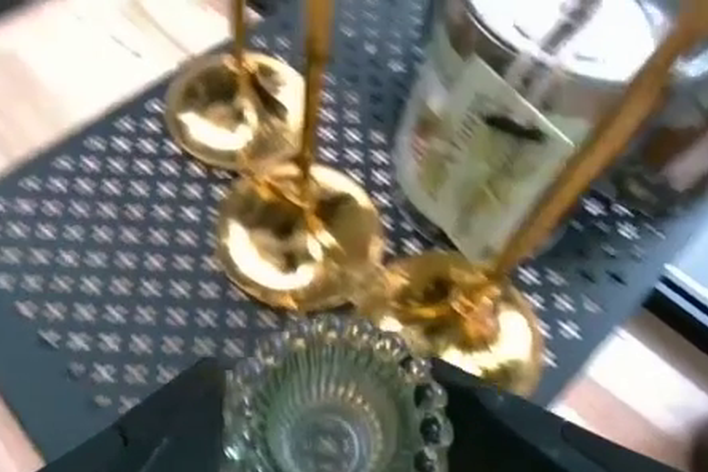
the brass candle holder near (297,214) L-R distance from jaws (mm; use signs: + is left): 4
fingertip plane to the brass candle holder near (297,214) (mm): 93
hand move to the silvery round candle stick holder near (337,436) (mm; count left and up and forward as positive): 0, -4, -15
